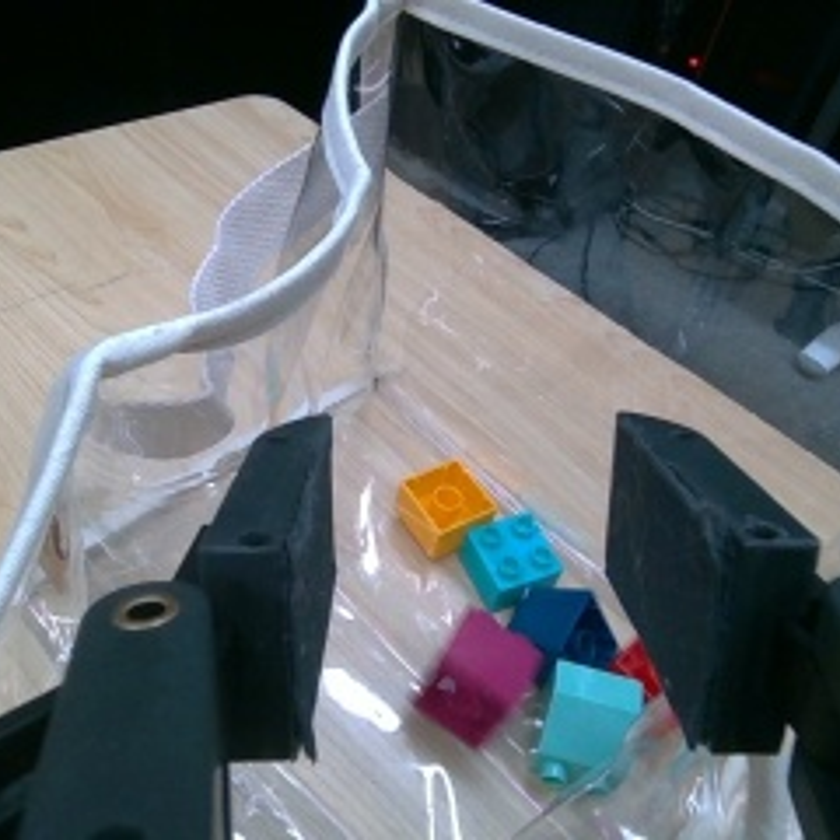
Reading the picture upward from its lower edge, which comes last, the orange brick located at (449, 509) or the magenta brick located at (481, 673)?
The orange brick.
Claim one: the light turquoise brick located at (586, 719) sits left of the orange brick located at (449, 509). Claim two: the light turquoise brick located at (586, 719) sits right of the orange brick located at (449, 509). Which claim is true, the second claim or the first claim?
The second claim.
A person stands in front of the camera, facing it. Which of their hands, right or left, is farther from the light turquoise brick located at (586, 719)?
Right.
